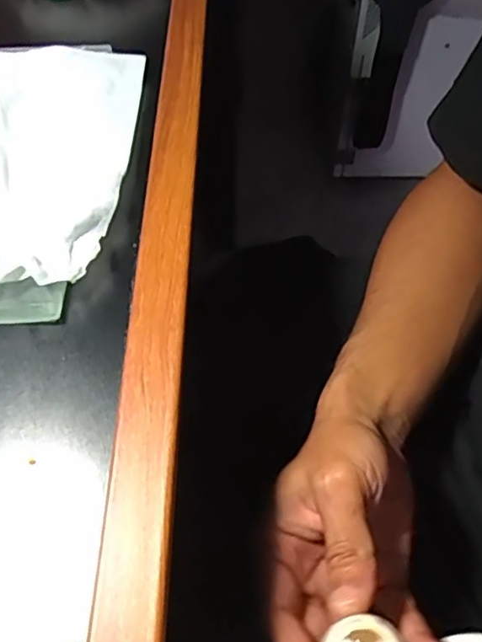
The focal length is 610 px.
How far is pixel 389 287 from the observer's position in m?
0.414

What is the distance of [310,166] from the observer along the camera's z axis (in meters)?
1.315

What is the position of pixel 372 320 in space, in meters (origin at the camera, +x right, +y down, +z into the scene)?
(0.084, 0.000, 0.401)

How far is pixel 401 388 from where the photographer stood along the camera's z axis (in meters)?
0.380

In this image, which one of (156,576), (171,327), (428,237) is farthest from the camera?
(428,237)

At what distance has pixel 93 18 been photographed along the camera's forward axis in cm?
43.3

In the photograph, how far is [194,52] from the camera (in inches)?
14.63

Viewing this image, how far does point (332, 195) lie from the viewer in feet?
4.540

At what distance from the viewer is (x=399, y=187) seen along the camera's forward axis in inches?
57.57

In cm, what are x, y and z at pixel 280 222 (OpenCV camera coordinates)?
(8.5, -21.7, 133.9)

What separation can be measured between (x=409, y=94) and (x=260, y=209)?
359mm

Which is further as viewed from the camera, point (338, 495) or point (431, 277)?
point (431, 277)

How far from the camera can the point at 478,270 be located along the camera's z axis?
42.7 centimetres

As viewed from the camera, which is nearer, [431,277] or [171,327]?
[171,327]

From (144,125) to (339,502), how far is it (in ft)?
0.724

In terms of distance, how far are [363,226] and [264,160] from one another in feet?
1.094

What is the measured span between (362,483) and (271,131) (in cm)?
100.4

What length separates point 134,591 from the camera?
0.205 m

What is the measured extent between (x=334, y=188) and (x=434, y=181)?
3.130 feet

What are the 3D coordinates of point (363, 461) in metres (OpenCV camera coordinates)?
(0.061, 0.070, 0.311)

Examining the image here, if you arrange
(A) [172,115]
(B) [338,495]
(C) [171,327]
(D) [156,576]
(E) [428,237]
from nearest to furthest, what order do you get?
(D) [156,576], (C) [171,327], (B) [338,495], (A) [172,115], (E) [428,237]

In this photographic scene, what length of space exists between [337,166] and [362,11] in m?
0.350

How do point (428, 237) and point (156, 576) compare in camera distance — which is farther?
point (428, 237)
